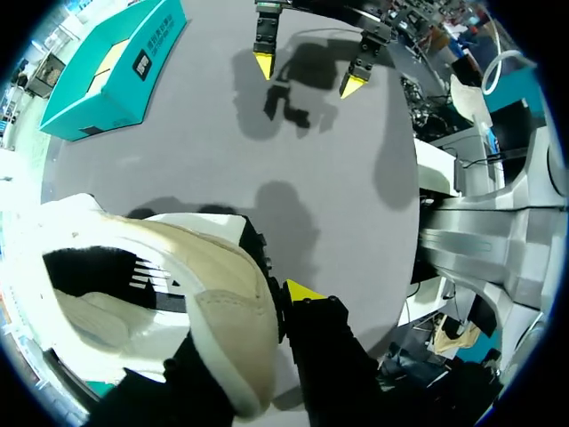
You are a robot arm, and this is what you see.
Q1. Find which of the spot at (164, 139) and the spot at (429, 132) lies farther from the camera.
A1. The spot at (429, 132)

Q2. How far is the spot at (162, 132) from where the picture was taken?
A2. Approximately 28.3 centimetres

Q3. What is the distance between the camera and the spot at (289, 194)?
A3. Approximately 31.5 centimetres

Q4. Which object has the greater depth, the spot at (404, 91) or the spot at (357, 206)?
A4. The spot at (404, 91)

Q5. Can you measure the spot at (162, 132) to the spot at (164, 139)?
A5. Approximately 1.7 centimetres

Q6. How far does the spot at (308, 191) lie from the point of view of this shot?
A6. Approximately 31.9 centimetres

